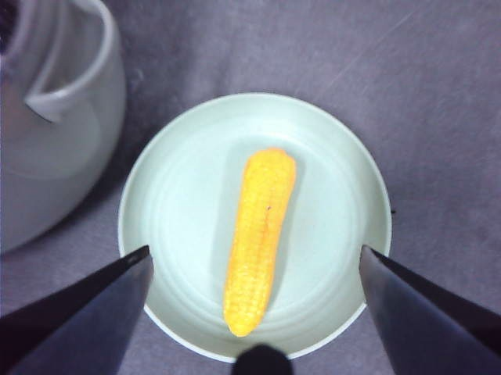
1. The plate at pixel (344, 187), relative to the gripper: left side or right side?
right
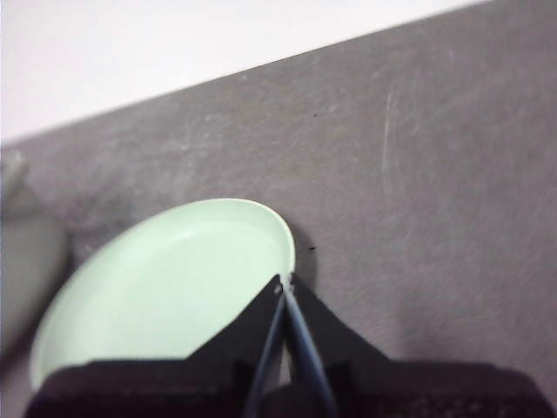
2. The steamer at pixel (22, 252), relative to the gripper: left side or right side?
left
